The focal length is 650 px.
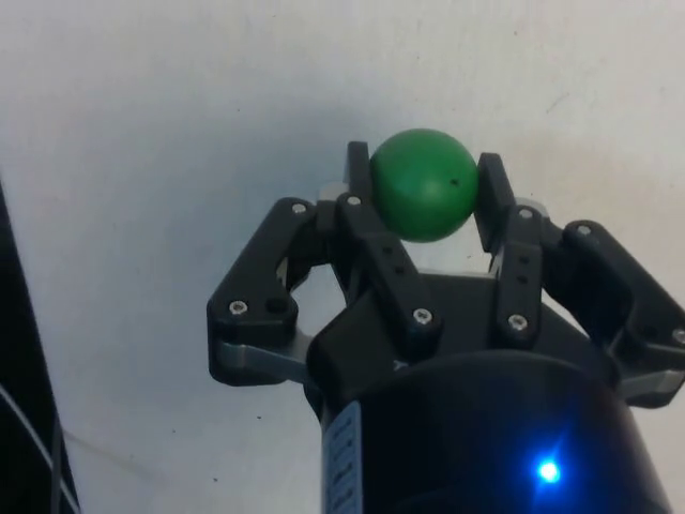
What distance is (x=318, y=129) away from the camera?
349mm

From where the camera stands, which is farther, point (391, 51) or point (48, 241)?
point (48, 241)

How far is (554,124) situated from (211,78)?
17.9 cm

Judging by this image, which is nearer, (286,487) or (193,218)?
(193,218)

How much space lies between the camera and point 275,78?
335mm

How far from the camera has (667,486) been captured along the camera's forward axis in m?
0.490

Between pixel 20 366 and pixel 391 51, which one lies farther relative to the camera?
pixel 20 366

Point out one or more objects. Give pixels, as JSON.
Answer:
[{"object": "ball", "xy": [424, 184]}]

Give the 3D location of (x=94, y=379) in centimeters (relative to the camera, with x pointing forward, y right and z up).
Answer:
(47.6, -18.1, -8.1)

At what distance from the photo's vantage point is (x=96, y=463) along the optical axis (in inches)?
20.98

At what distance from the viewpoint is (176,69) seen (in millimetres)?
336

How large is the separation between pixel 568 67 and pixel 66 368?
1.258 ft

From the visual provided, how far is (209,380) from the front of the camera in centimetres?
46.8

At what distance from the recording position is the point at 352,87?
33.4 cm

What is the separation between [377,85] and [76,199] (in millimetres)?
190

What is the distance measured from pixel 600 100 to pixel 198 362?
0.305m

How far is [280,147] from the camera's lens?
1.170 feet

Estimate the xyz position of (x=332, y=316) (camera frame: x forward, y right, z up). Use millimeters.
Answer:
(423, -8, -31)
